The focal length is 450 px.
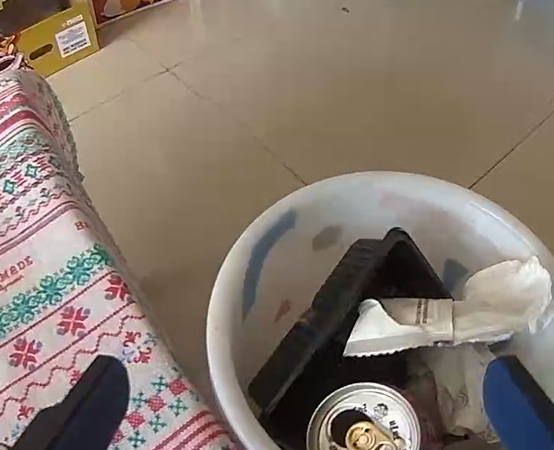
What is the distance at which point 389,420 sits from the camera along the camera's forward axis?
160 mm

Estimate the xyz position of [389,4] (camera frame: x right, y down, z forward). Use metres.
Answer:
(0.285, -0.576, 1.035)

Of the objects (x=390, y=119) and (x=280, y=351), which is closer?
(x=280, y=351)

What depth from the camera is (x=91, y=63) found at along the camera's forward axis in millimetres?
892

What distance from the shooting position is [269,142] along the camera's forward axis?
2.327ft

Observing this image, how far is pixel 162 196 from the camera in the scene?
64.5 cm

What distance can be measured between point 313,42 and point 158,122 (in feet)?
1.275

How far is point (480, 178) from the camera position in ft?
2.157

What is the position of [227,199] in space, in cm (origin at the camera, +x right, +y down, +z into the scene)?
(-7.1, -3.7, 63.8)

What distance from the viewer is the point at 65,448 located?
74mm

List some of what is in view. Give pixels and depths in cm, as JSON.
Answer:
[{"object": "white bin", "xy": [230, 304], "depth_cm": 19.8}]

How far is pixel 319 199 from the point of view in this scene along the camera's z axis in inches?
9.42

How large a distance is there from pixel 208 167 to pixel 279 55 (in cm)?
33.8

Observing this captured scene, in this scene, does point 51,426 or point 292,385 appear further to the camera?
point 292,385

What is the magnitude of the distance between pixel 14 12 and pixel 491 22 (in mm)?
1223

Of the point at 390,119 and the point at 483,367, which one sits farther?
the point at 390,119

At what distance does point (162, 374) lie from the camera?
0.171m

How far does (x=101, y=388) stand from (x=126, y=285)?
0.113m
